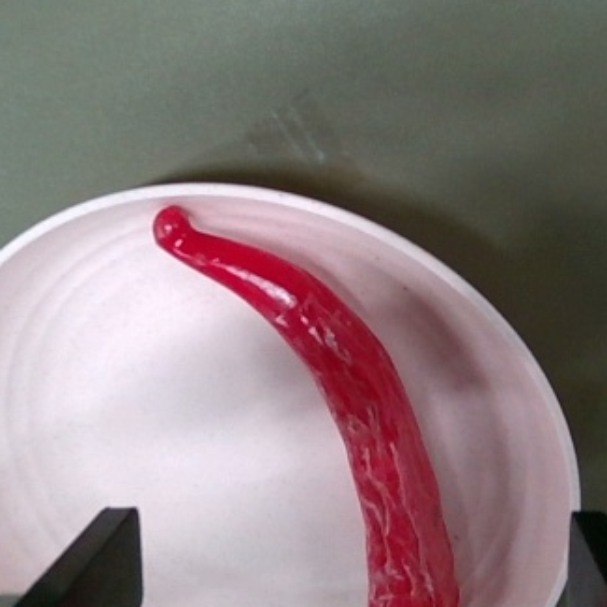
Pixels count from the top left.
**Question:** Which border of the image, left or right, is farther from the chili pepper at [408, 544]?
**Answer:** left

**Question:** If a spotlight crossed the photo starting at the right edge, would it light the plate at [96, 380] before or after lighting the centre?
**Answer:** after

